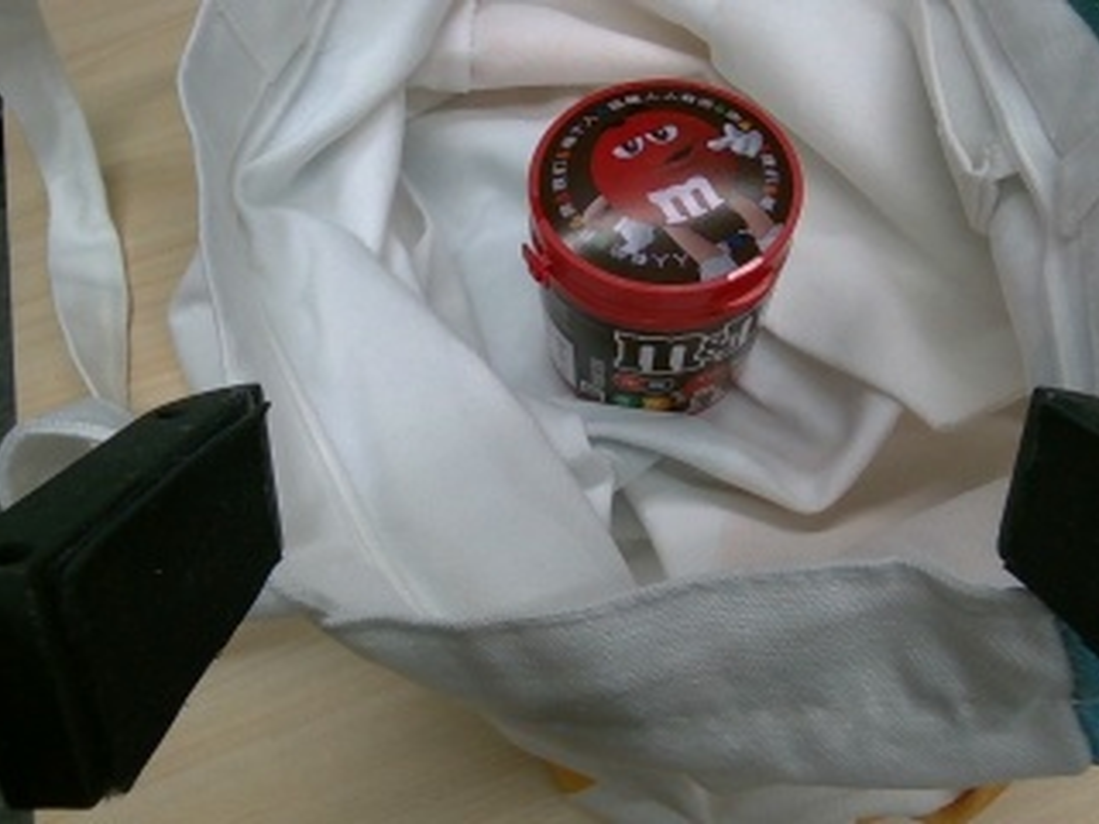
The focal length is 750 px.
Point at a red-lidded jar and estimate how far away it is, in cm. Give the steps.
Pixel: (664, 166)
Edges: (645, 405), (674, 80)
Span in pixels = √((674 − 645)² + (405 − 80)²) = 326 px
Actual span ≈ 8.2 cm
Distance = focal length × actual span ÷ span in pixels = 750 × 8.2 ÷ 326 = 18.9 cm
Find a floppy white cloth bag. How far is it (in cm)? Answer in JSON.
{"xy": [705, 592], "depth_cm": 11.3}
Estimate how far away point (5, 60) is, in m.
0.259
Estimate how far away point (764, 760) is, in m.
0.118
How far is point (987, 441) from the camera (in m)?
0.220
